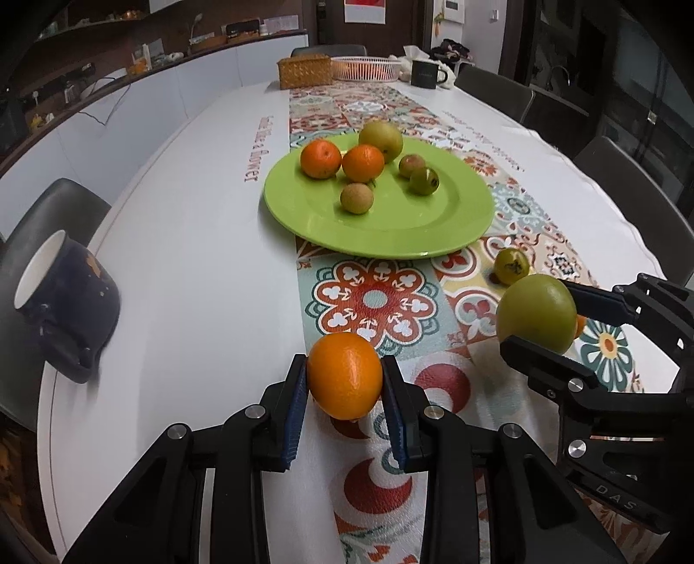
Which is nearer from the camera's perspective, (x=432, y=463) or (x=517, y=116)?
(x=432, y=463)

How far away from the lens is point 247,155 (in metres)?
0.32

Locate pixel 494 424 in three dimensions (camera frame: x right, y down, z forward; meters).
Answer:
(0.088, 0.076, 0.126)

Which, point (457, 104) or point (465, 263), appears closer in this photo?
point (465, 263)

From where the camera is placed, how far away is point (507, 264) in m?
0.17

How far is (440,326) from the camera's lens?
16.5cm

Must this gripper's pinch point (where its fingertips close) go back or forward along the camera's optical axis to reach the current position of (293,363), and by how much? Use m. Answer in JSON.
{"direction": "back", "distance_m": 0.021}

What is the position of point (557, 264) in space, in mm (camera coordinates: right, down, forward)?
(206, -29, 196)

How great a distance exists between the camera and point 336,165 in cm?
23.9

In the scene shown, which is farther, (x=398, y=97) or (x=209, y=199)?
(x=398, y=97)

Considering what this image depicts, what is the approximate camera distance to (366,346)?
112mm

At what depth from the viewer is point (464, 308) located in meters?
0.17

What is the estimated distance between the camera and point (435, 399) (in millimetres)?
138

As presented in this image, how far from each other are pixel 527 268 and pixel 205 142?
20.16 inches

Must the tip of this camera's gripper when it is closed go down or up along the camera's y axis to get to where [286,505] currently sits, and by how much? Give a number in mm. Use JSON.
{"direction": "down", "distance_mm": 75}

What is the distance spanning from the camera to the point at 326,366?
10.3 cm

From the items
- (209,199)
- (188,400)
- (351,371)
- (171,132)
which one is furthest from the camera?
(171,132)

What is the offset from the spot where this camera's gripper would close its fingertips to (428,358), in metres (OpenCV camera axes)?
(0.051, 0.003, 0.022)

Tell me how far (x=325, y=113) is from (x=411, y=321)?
446 millimetres

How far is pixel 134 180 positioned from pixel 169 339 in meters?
0.37

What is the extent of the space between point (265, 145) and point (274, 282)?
0.864 feet

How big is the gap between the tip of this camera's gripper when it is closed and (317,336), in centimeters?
3.7

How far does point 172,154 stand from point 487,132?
0.60 m

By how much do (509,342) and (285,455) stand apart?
109 mm

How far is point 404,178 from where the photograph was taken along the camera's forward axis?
0.26 meters

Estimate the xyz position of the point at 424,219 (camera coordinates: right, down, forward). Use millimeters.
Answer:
(70, -65, 217)

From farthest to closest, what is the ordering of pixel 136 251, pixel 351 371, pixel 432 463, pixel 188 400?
pixel 136 251
pixel 188 400
pixel 351 371
pixel 432 463
